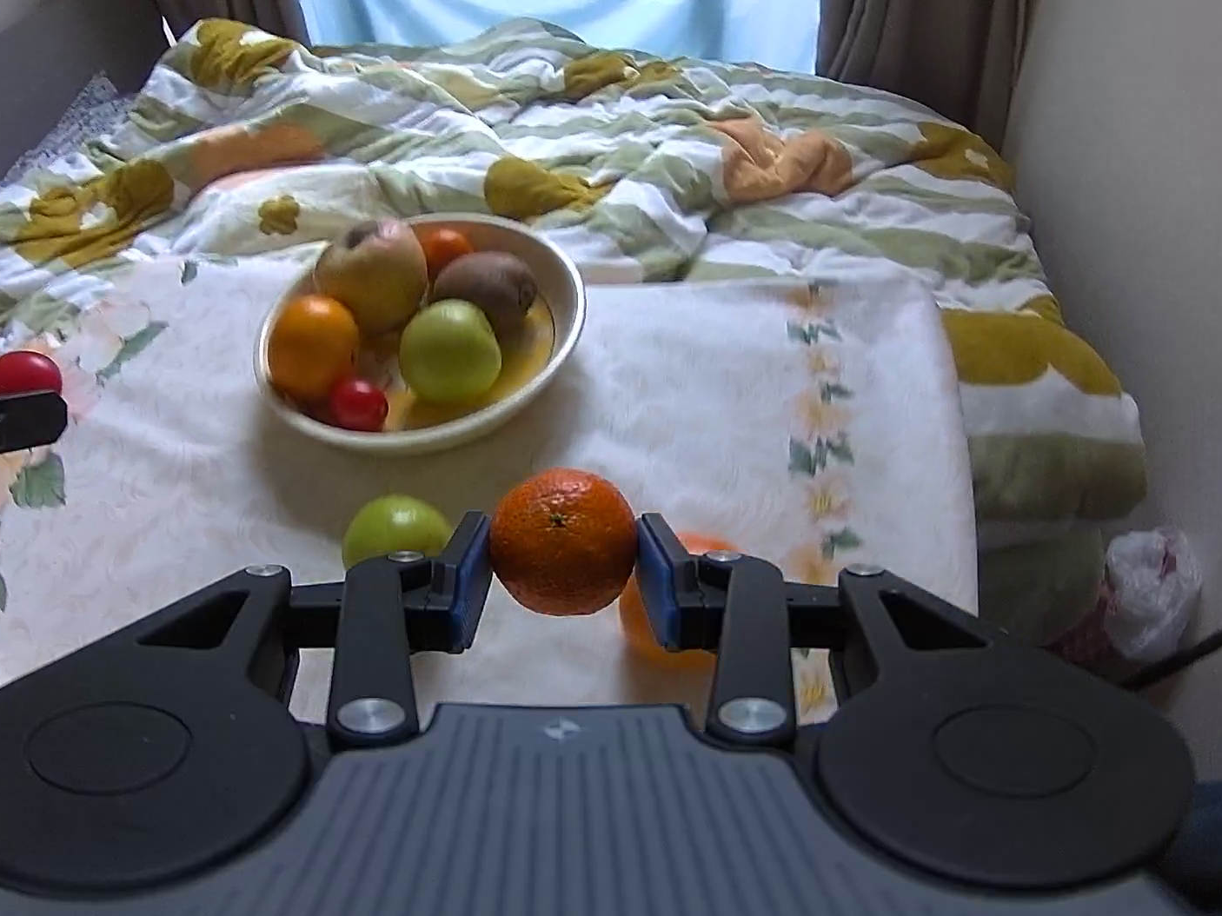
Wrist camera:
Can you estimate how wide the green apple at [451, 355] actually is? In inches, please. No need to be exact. 2 in.
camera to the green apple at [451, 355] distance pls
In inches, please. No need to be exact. 13 in.
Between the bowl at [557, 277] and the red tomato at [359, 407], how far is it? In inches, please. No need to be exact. 6 in.
